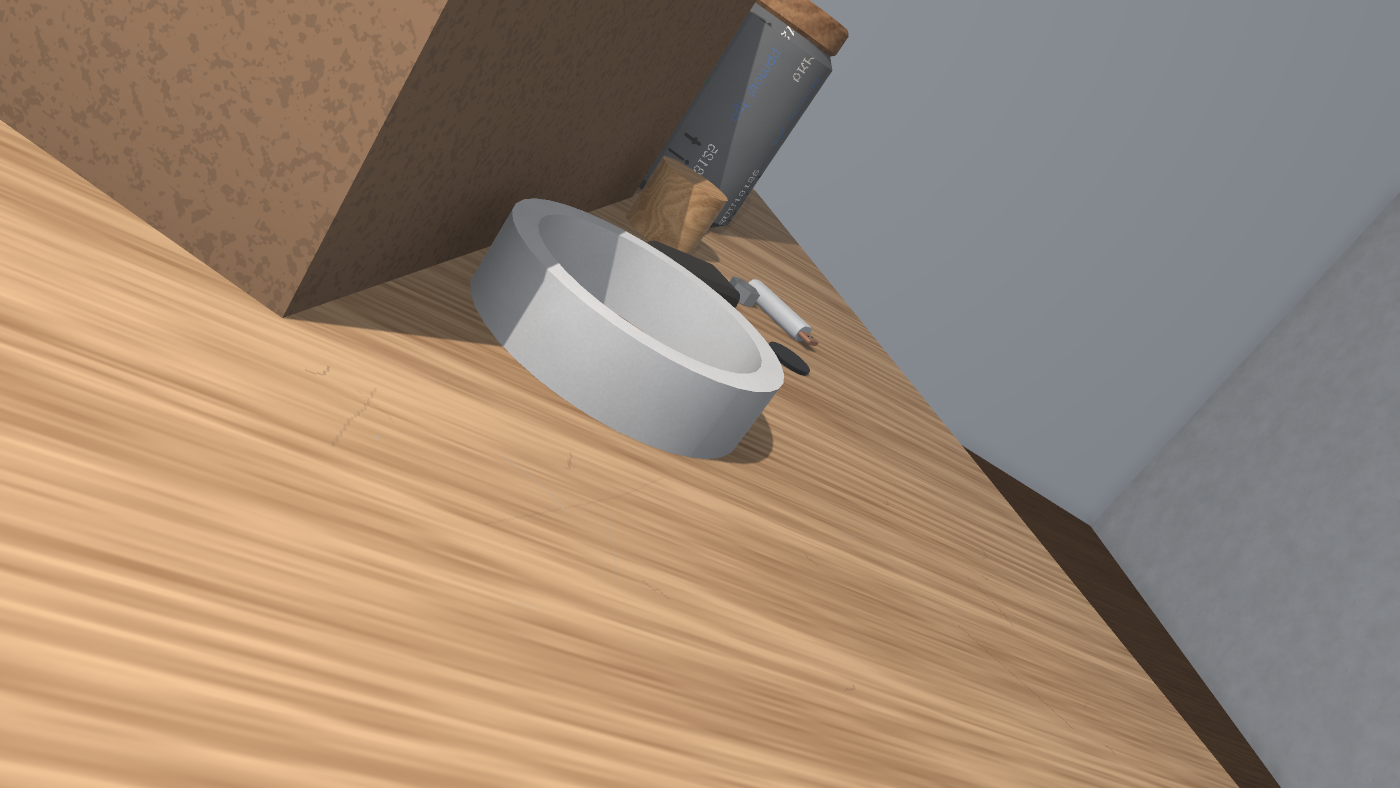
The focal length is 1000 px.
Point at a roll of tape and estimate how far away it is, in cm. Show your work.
Position in the image: (612, 349)
Endpoints: (491, 245), (754, 420)
Apparent size = √((754 − 491)² + (420 − 245)²) = 316 px
True size ≈ 8.6 cm
Depth = focal length × true size ÷ apparent size = 1000 × 8.6 ÷ 316 = 27.2 cm
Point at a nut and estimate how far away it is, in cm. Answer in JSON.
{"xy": [745, 291], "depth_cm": 44.0}
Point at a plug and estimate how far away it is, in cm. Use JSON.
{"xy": [783, 314], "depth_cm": 44.6}
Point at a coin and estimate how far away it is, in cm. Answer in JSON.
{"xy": [790, 359], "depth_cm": 40.6}
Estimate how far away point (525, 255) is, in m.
0.256
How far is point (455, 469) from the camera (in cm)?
19.8
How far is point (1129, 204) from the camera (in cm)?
330.1
